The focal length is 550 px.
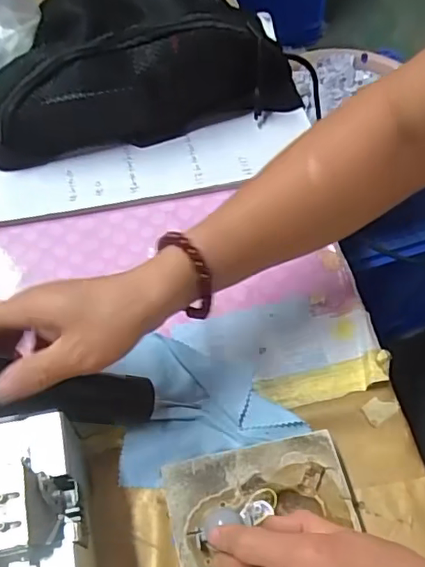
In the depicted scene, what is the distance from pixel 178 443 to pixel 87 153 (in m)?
0.30

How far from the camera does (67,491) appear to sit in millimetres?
296

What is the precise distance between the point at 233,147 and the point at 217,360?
217 mm

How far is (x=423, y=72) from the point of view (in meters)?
0.33

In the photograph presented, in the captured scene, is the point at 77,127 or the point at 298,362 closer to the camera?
the point at 298,362

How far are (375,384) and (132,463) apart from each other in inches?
7.34

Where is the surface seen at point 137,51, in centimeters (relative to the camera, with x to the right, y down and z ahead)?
(-6.4, -19.0, 49.1)

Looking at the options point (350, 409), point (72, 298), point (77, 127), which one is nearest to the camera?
point (72, 298)

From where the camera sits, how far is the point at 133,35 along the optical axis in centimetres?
49.4

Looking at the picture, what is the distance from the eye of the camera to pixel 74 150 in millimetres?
530

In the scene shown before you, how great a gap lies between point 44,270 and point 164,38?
0.22 m

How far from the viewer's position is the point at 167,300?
1.036 feet

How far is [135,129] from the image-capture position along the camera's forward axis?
1.723 ft

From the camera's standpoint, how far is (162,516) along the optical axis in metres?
0.35

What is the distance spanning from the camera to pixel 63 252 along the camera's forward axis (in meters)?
0.48

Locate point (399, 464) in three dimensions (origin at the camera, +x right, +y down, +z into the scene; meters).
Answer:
(0.132, 0.129, 0.375)

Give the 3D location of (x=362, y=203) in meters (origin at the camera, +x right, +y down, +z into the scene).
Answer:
(0.095, -0.048, 0.365)

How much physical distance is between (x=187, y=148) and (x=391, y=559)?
392 millimetres

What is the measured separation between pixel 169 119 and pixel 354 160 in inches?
8.96

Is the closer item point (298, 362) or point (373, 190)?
point (373, 190)

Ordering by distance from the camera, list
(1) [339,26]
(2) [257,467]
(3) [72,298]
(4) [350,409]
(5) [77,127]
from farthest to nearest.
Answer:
(1) [339,26], (5) [77,127], (4) [350,409], (2) [257,467], (3) [72,298]

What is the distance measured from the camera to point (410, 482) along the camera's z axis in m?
0.37

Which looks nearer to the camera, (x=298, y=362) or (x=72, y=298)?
(x=72, y=298)
